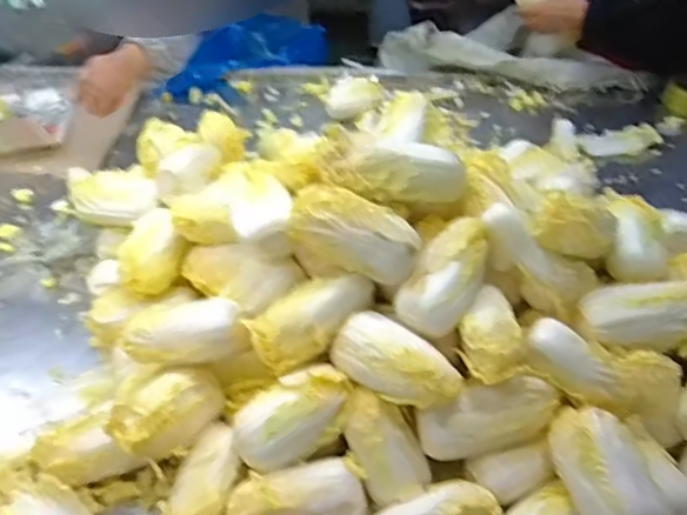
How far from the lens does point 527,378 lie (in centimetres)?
70.0

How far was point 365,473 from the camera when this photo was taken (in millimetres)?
688

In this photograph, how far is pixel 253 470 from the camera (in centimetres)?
67.0

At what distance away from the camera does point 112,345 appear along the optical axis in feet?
2.778

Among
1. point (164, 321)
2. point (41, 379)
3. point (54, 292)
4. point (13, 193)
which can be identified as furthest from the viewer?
point (13, 193)

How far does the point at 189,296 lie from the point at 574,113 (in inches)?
34.19

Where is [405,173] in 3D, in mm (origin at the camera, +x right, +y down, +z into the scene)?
(69, -95, 741)

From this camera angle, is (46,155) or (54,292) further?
(46,155)

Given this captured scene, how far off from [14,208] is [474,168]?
0.758 m

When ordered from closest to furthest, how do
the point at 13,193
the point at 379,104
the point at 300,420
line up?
1. the point at 300,420
2. the point at 13,193
3. the point at 379,104

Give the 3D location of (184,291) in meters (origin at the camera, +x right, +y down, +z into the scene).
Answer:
(-0.204, 0.043, 0.853)

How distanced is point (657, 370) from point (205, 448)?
492mm

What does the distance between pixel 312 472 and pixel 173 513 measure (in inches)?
5.60

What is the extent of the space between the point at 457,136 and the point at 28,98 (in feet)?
2.724

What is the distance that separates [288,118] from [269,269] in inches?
24.60

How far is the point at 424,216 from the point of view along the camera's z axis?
0.811 m

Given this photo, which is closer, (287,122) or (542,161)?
(542,161)

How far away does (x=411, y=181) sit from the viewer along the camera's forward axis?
29.41 inches

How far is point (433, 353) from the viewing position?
684 mm

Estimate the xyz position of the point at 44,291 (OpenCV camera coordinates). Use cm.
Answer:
(-43.0, 4.8, 96.1)

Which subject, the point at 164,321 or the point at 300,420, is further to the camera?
the point at 164,321

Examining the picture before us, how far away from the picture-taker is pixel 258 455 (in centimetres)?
68.0

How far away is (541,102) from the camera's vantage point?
4.386ft
